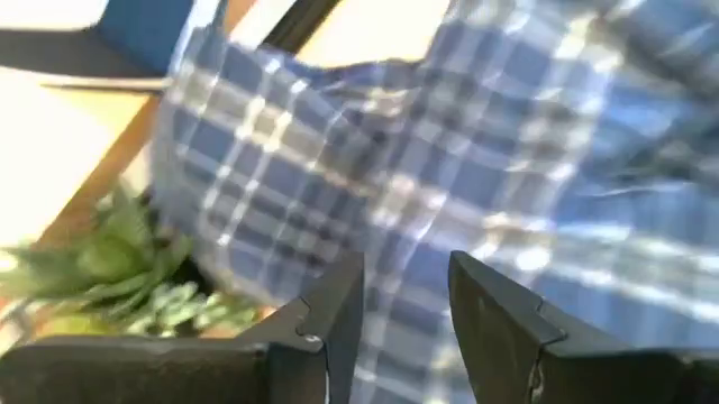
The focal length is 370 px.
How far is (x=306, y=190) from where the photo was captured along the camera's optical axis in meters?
0.226

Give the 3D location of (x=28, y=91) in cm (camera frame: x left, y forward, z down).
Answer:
(31.1, 33.5, -10.7)

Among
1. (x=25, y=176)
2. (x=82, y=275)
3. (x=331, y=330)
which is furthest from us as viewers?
(x=25, y=176)

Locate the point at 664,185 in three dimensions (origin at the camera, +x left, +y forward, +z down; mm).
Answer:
(-179, 213, -12)

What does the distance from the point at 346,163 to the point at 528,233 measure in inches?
4.50

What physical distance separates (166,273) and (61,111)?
0.225 meters

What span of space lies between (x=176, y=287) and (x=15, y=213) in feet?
0.702

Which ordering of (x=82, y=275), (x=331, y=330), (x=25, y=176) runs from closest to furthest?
(x=331, y=330), (x=82, y=275), (x=25, y=176)

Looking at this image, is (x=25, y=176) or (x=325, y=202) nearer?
(x=325, y=202)

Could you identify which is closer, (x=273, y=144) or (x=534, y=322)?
(x=534, y=322)

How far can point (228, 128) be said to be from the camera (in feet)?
0.735

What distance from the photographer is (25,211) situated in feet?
1.003

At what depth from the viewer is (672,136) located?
21.2cm

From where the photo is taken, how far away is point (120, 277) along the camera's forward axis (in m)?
0.198

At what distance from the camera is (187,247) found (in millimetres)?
220

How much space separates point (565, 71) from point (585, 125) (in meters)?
0.034

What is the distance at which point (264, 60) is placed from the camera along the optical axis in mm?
221

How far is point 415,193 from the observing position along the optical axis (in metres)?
0.215

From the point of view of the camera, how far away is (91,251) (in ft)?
0.614

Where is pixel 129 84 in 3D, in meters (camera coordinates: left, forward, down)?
(0.185, 0.286, -0.096)

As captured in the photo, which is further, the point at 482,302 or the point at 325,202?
the point at 325,202

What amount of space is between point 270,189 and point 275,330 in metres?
0.172

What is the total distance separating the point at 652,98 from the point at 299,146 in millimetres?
213
